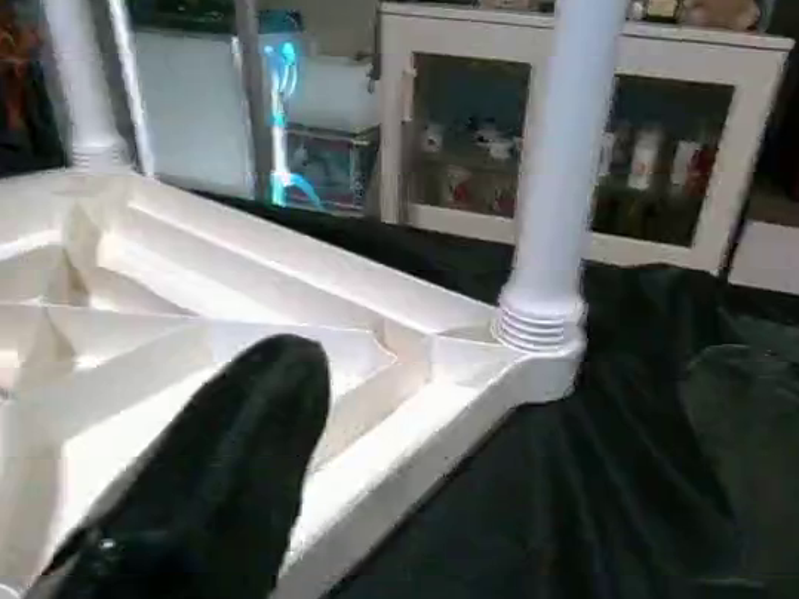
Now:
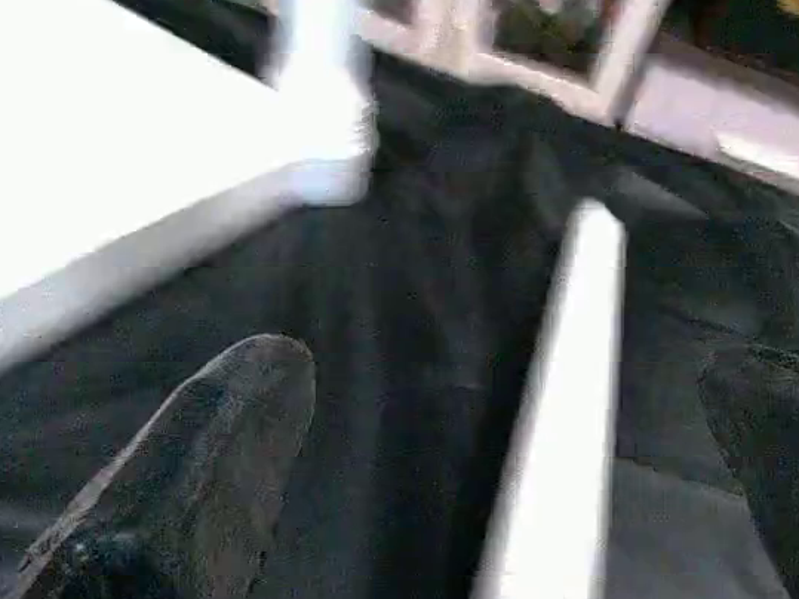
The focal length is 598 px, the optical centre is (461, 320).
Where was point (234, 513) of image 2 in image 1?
on the gripper
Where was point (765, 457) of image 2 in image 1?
on the gripper
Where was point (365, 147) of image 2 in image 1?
[573, 341]
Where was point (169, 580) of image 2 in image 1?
on the gripper
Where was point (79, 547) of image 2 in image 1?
on the gripper
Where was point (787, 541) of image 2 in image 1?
on the gripper
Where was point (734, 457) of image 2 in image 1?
on the gripper
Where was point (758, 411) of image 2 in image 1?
on the gripper
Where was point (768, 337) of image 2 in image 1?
out of view
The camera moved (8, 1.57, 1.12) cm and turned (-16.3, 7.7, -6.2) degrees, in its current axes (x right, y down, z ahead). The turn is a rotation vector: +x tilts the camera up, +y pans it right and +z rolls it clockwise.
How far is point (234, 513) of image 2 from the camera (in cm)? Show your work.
Same point in image 1: it moves with the camera, so can't triangulate
Depth ≈ 6.7 cm
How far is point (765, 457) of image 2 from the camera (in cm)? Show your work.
Same point in image 1: it moves with the camera, so can't triangulate
Depth ≈ 7.8 cm
